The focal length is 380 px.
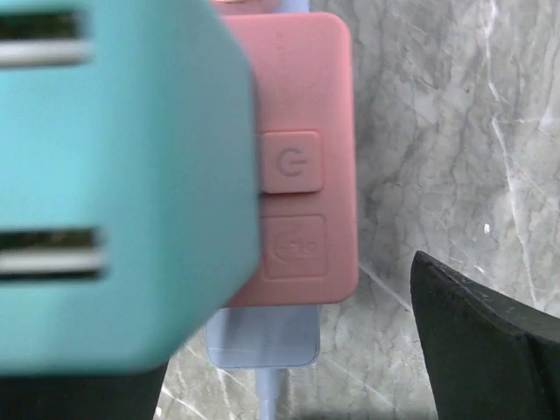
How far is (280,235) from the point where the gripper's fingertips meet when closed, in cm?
7.3

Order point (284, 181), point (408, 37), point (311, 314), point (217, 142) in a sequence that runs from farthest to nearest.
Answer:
point (408, 37)
point (311, 314)
point (284, 181)
point (217, 142)

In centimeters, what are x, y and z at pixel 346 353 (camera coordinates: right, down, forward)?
(3.1, 6.6, 17.1)

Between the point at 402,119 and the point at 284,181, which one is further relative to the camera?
the point at 402,119

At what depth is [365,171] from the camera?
6.31 inches

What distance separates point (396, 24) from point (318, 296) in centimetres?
12.6

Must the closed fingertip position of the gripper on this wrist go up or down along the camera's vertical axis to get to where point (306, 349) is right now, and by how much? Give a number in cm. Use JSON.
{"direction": "down", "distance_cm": 3.0}

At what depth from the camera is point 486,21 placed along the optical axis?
14.7 centimetres

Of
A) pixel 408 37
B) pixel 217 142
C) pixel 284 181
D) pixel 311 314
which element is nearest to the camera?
pixel 217 142

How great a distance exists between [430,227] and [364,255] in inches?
1.23

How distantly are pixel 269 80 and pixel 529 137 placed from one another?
5.16 inches

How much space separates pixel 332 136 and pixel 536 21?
0.435 ft

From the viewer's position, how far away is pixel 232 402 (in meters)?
0.18

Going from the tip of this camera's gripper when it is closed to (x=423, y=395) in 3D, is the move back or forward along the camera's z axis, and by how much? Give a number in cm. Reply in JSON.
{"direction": "forward", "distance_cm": 1.9}

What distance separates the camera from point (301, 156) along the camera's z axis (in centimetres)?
7.5

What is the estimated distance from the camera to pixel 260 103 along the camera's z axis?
7.5 cm

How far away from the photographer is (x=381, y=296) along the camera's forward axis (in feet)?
0.54

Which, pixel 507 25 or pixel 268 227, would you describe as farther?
pixel 507 25

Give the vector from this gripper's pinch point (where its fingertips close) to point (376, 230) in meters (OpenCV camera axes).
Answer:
(0.035, -0.009, 0.013)

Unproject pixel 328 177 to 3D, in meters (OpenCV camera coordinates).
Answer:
(0.010, -0.007, 0.076)

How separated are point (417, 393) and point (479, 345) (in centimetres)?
10.4

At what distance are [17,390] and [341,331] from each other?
0.13m

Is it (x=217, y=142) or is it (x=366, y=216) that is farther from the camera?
(x=366, y=216)

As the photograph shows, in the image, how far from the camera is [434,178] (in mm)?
157

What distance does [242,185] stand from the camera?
6.7 centimetres

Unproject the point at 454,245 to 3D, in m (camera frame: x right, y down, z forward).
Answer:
(0.077, 0.016, 0.159)

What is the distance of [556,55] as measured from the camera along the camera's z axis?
0.14 m
